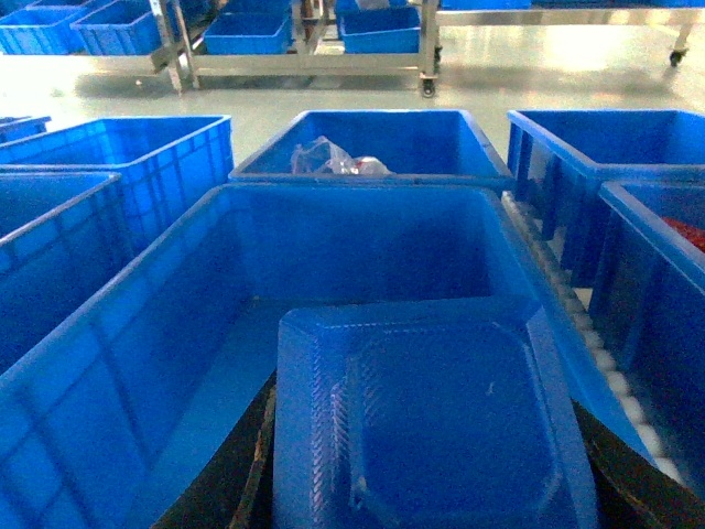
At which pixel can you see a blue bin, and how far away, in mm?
221,332, 511 mm
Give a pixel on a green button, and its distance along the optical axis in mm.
No green button in view.
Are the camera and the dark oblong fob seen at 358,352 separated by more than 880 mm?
Not in the image.
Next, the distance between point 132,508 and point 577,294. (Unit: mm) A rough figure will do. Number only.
556
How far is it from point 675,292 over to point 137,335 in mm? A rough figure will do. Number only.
443
